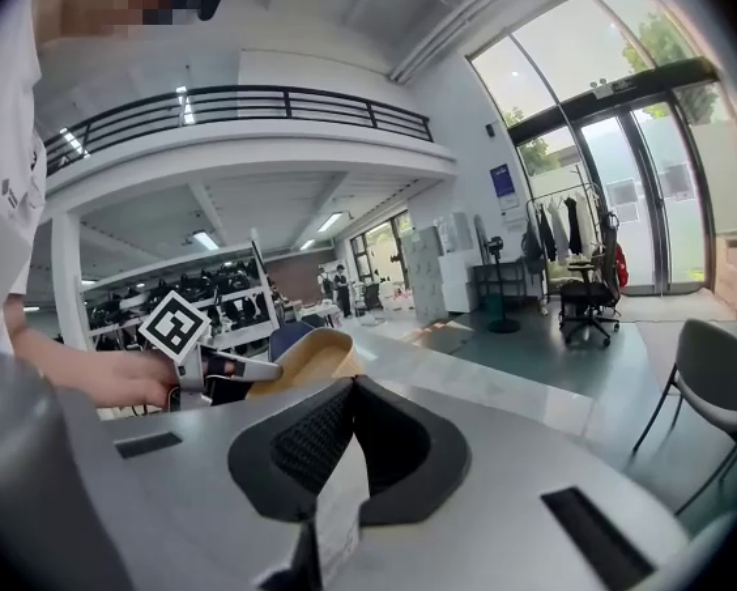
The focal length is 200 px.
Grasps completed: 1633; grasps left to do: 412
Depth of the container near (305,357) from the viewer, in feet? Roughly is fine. It's roughly 1 ft from the lens.
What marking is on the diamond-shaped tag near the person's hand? It has a black and white blocky square pattern, like a printed code marker.
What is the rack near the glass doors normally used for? Hanging clothes
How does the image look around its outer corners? Dark and curved, like a fisheye view
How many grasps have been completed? 1633 grasps
